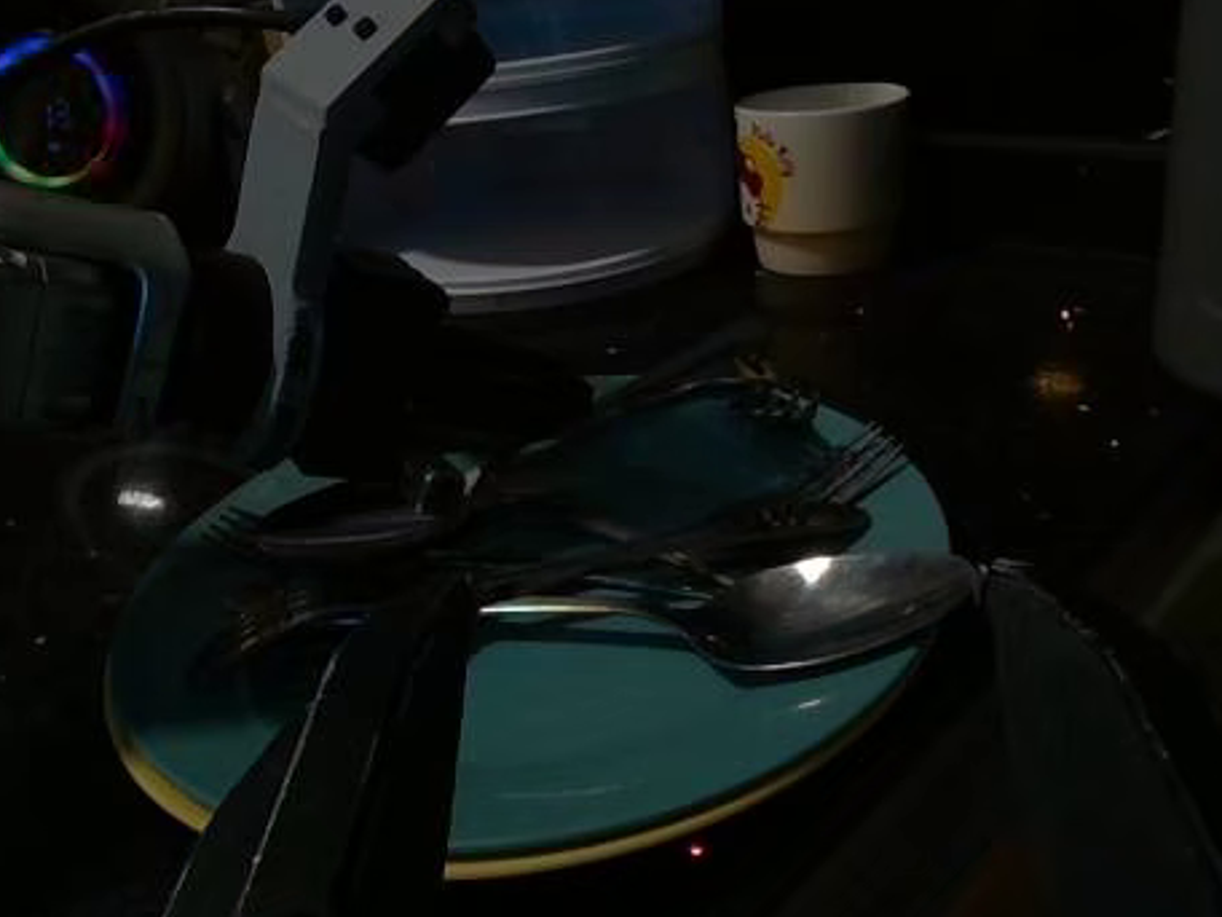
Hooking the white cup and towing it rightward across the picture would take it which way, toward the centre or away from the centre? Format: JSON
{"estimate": "away from the centre"}
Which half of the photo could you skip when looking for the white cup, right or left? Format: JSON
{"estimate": "left"}
